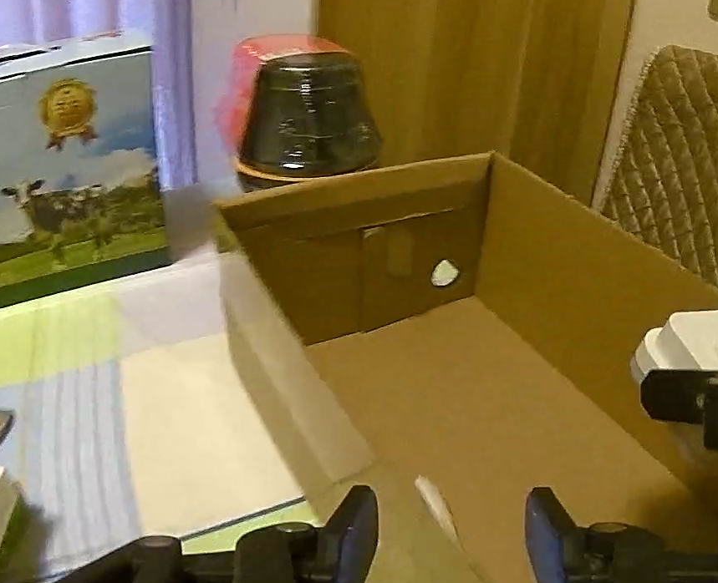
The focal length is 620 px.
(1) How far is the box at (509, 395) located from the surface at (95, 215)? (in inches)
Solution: About 14.4in.
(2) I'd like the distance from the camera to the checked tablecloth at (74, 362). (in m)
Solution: About 0.443m.
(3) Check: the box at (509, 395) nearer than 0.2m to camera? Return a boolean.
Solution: False
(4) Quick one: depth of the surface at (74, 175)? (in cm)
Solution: About 47.1cm.
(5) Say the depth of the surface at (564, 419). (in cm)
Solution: About 39.9cm.
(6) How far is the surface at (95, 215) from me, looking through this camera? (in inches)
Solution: About 19.6in.
